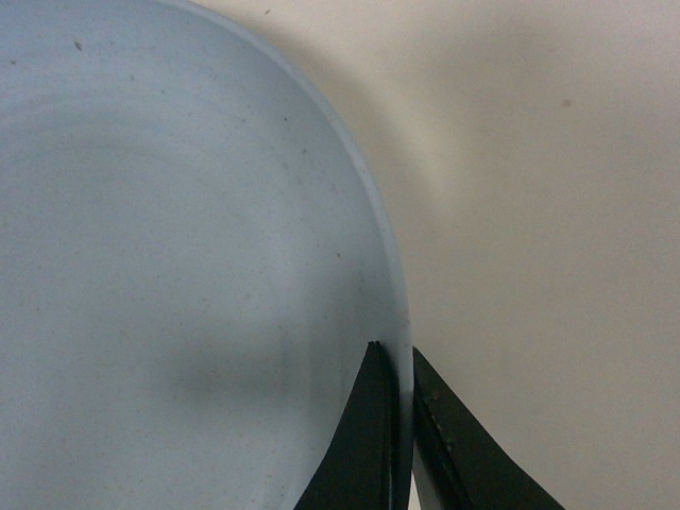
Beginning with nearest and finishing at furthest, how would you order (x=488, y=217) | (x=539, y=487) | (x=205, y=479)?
(x=539, y=487)
(x=205, y=479)
(x=488, y=217)

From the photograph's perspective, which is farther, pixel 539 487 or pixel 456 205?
pixel 456 205

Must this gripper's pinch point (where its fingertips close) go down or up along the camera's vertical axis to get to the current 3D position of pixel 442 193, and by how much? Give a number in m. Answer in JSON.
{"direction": "up", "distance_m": 0.044}

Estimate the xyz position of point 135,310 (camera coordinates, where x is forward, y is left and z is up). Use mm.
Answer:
(123, 60, -15)

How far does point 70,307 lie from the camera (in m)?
0.12

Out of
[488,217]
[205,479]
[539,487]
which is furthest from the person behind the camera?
[488,217]

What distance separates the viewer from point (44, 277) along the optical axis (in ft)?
0.42

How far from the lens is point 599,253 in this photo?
0.13m

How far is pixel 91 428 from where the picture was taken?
0.12 metres

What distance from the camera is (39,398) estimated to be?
121mm

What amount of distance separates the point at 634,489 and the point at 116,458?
14.7 centimetres

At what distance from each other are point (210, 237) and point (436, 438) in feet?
0.28

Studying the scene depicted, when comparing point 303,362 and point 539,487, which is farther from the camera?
point 303,362

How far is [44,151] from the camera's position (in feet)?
0.45

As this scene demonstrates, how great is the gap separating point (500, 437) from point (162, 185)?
0.417 ft

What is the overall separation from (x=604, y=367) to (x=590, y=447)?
0.02m

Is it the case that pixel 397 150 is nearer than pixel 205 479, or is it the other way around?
pixel 205 479

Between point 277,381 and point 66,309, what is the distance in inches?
2.66

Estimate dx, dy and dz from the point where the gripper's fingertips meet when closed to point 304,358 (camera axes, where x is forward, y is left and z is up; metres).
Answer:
(0.015, 0.018, -0.004)

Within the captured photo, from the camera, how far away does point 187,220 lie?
127 millimetres

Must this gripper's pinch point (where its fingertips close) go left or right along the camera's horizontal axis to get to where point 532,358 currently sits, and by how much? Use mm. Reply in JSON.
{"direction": "right", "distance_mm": 50}

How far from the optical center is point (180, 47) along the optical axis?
4.87 inches

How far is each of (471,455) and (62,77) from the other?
0.16 meters

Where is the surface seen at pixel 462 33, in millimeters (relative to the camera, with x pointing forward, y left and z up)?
(145, -42, 78)

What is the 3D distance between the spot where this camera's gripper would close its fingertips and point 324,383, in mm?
20

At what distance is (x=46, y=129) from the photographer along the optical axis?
0.449 feet

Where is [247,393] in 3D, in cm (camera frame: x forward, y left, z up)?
(11.7, 2.6, -3.7)
